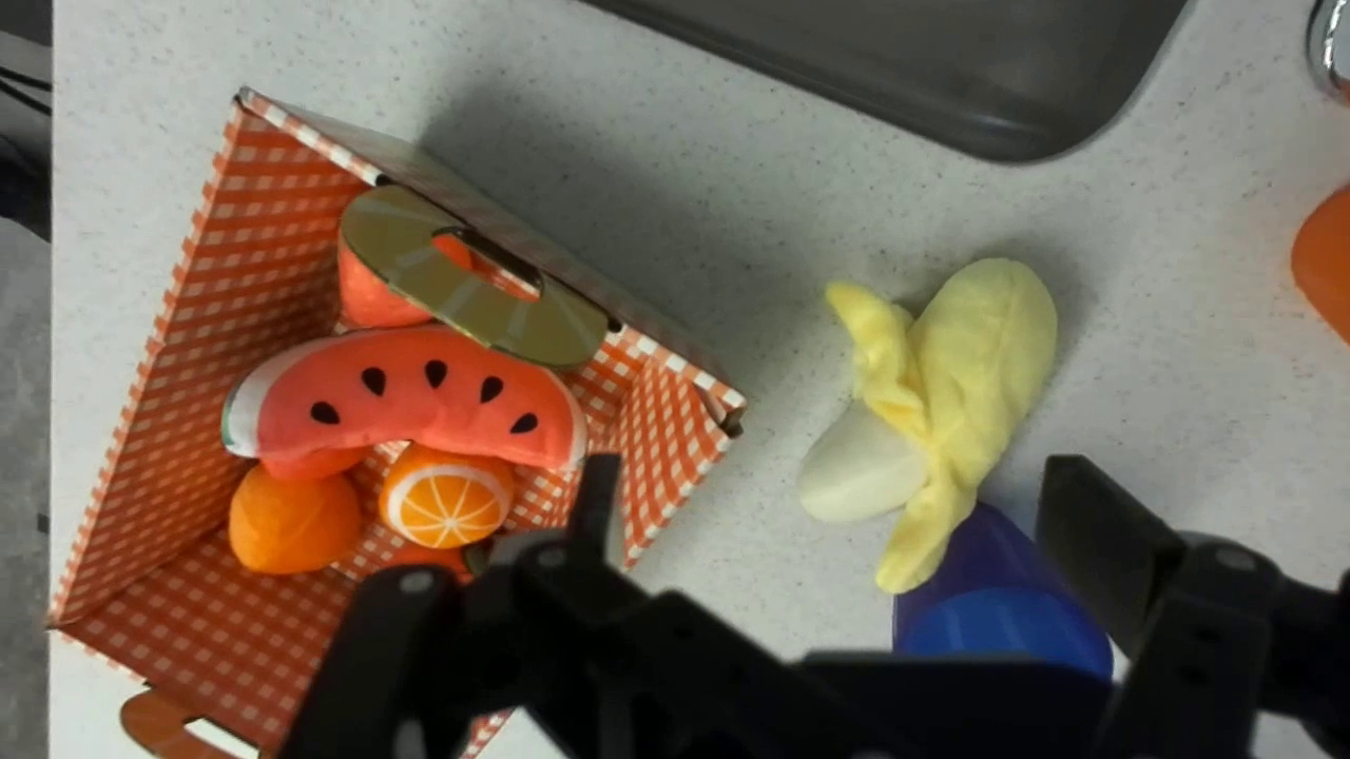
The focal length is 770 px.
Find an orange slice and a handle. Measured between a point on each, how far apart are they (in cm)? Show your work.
Orange slice: pixel (447, 493), depth ≈ 33.0 cm
Handle: pixel (551, 330), depth ≈ 21.4 cm
Difference across the image ≈ 8.9 cm
Depth difference = 33.0 - 21.4 = 11.6 cm
Total distance = √(difference across the image² + depth difference²) = √(8.9² + 11.6²) = 14.6 cm
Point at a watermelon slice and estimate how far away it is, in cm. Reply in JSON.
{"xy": [363, 388], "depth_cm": 28.9}
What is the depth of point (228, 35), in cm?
31.5
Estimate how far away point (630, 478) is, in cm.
29.0
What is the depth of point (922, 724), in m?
0.09
